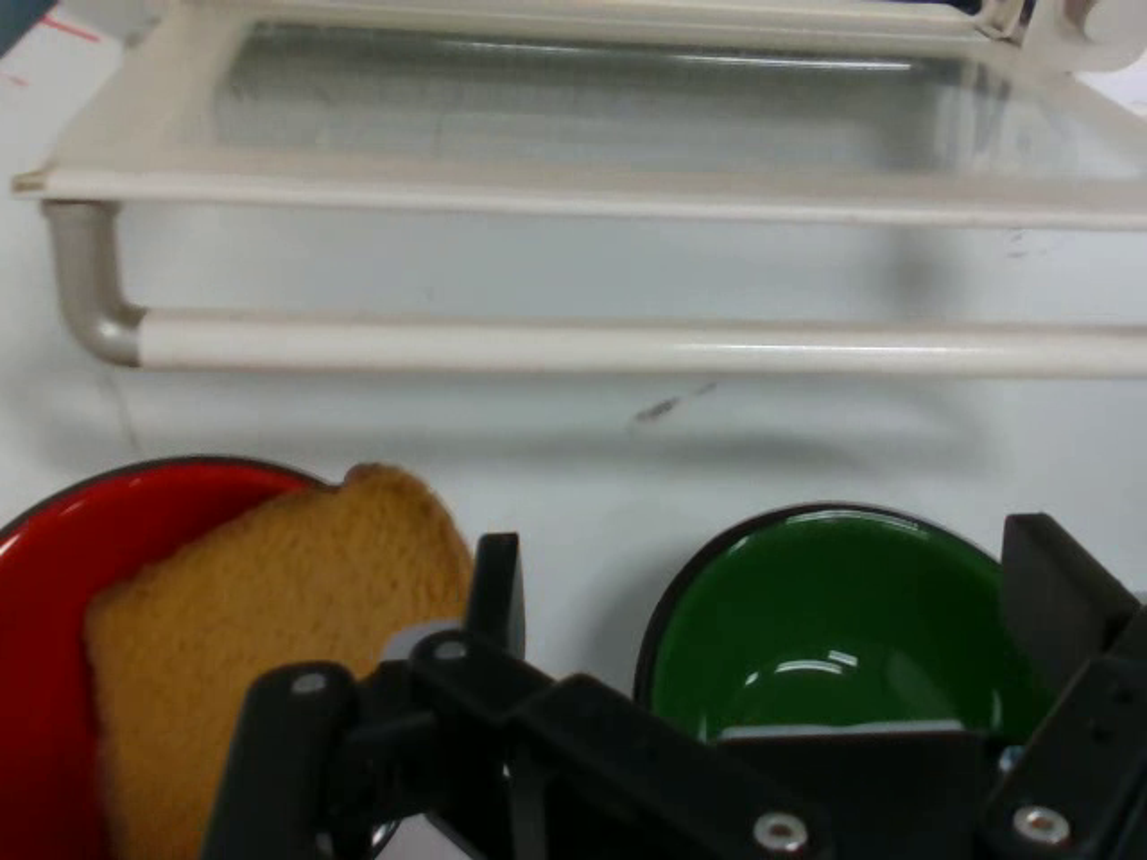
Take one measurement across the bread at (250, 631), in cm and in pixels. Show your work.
True size ≈ 13.5 cm
Edges: (102, 768), (416, 479)
Apparent size = sqrt((416 - 102)^2 + (768 - 479)^2) = 427 px
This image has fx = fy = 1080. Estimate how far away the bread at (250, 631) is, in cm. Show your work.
Distance from the camera = focal length * true size / apparent size = 1080 * 13.5 / 427 = 34.1 cm
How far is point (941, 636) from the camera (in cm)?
39.8
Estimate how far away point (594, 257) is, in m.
0.512
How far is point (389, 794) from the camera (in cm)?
12.9
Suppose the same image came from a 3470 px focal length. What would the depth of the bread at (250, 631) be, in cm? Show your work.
Distance from the camera = focal length * true size / apparent size = 3470 * 13.5 / 427 = 109.7 cm
